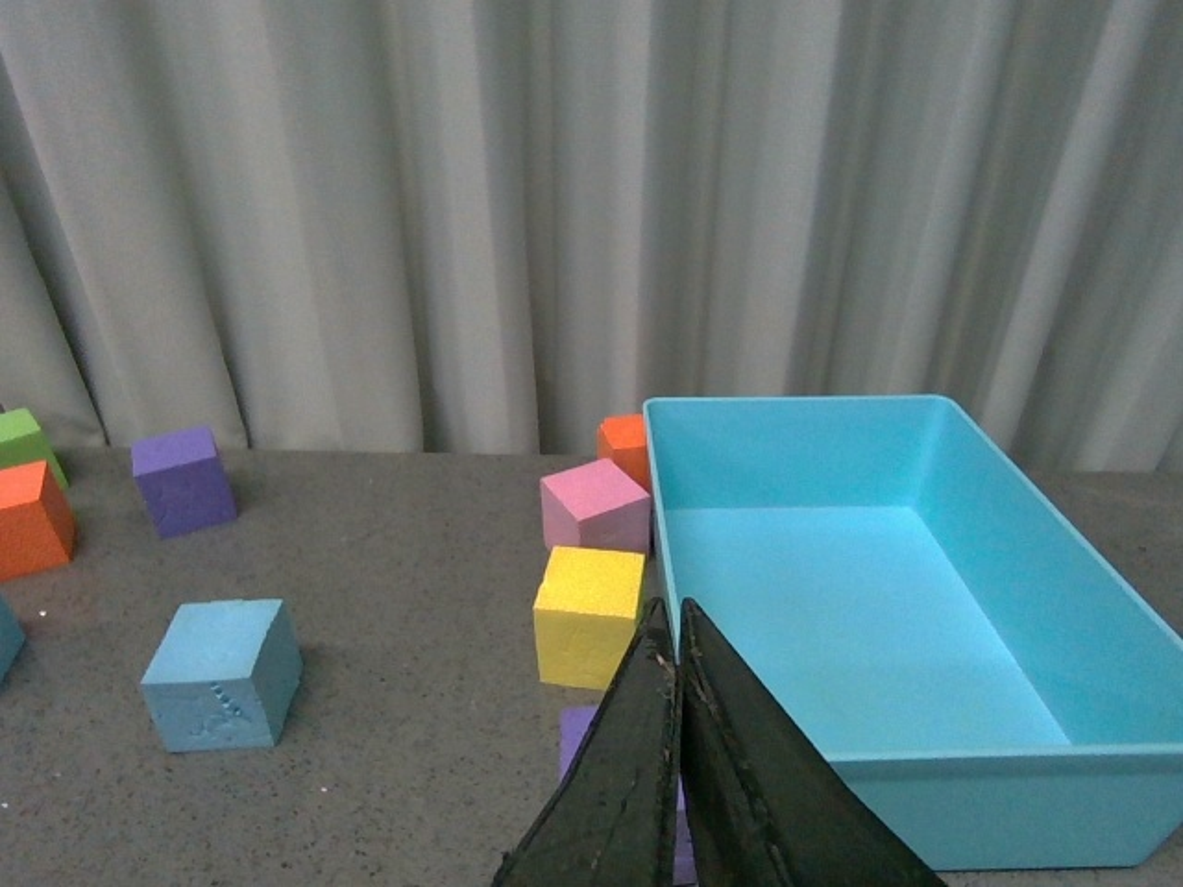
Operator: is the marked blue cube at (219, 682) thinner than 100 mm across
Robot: Yes.
